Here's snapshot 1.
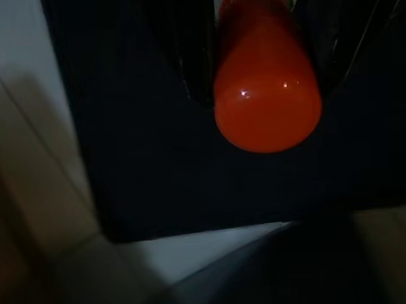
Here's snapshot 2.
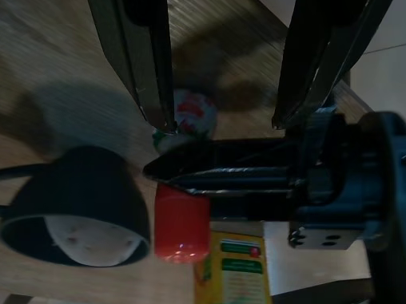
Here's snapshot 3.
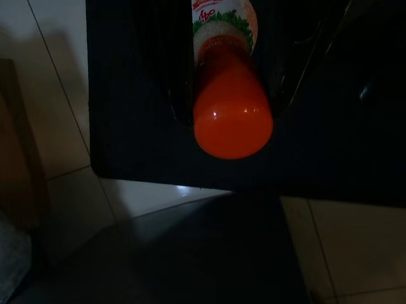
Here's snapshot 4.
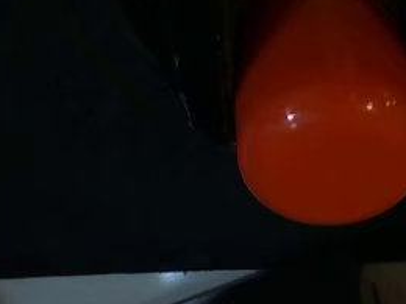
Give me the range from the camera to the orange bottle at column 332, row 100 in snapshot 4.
2.8 in
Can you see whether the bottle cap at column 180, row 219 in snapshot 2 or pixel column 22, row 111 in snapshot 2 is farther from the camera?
pixel column 22, row 111 in snapshot 2
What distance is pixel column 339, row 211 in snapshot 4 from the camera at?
3.2 in
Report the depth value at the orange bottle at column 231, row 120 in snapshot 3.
2.9 in
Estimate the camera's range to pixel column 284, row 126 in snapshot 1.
3.0 in
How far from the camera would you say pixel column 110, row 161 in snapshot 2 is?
8.8 in
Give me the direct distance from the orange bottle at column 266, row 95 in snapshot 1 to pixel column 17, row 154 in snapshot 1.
35.3 in
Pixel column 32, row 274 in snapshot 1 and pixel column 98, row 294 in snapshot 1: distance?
6.5 in
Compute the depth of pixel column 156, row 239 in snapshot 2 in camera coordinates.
6.1 in
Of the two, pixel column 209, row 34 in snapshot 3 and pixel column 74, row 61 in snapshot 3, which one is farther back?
pixel column 74, row 61 in snapshot 3
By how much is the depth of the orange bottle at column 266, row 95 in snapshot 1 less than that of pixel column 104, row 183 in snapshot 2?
5.1 in
